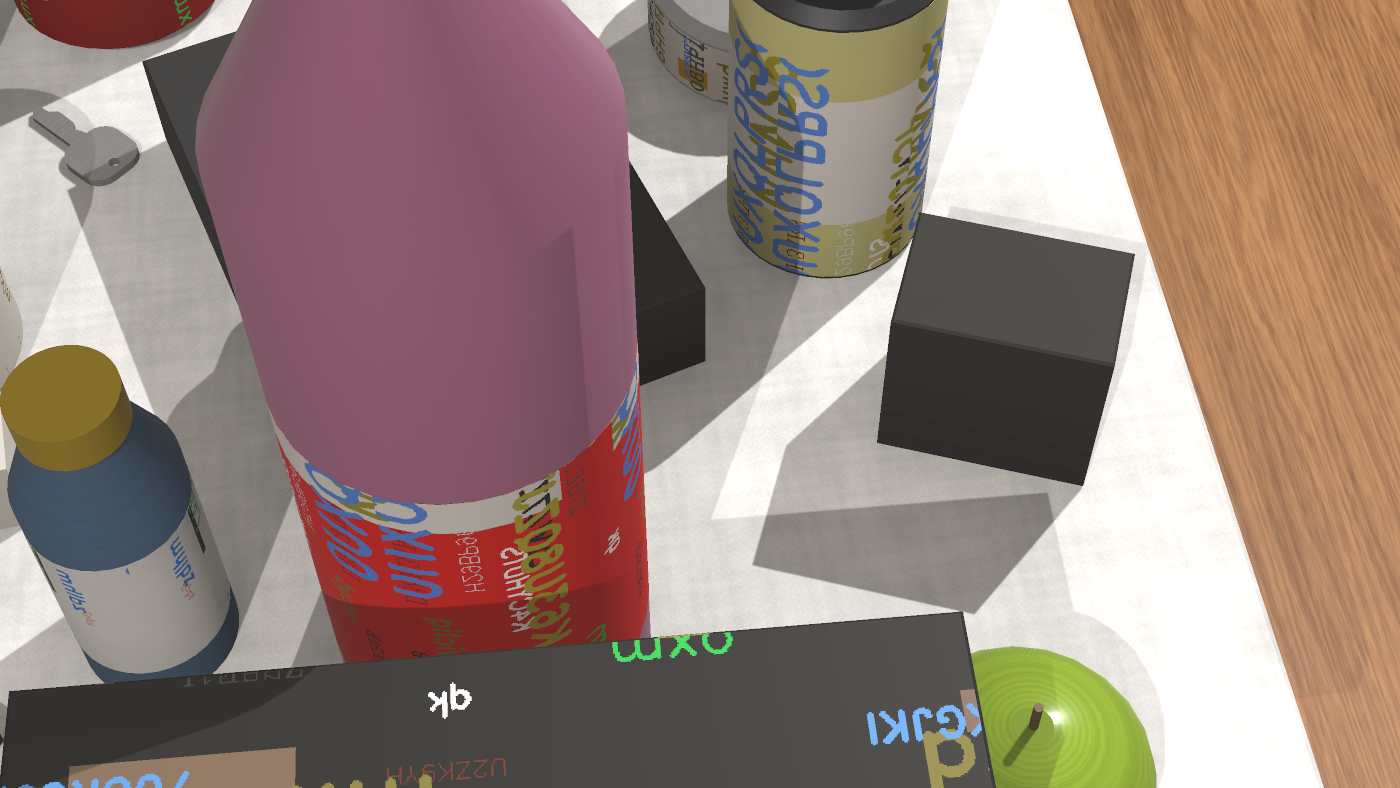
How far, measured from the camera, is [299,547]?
2.127 feet

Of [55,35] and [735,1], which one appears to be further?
[55,35]

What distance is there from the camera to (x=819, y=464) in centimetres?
66.5

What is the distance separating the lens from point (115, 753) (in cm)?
42.9

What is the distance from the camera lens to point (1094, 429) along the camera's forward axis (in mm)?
634

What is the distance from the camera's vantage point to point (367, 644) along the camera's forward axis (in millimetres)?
545

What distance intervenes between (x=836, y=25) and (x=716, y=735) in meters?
0.252

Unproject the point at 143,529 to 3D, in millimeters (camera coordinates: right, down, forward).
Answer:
(-145, 35, 555)

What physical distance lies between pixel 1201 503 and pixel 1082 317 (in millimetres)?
81

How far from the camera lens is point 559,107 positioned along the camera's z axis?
1.357 feet

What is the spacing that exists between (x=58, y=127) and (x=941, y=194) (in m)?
0.308

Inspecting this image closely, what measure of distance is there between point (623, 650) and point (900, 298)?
21.0cm

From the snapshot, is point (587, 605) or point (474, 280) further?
point (587, 605)

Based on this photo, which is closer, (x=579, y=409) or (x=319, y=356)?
(x=319, y=356)

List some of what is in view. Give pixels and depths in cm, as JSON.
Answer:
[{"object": "key", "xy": [91, 148], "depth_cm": 73.8}, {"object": "box", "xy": [1003, 347], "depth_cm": 61.4}]

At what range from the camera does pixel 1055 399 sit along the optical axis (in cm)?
62.7

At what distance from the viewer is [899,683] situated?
17.24 inches

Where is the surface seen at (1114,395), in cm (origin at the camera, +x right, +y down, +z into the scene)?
(13.2, 0.0, 68.0)
